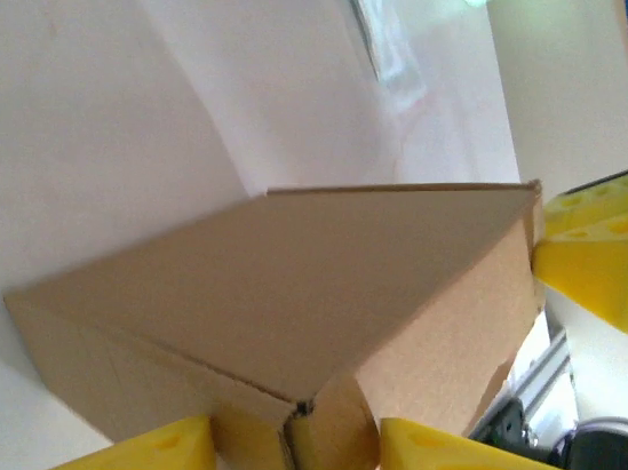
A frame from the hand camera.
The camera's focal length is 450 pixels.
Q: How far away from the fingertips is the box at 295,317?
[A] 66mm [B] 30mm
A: B
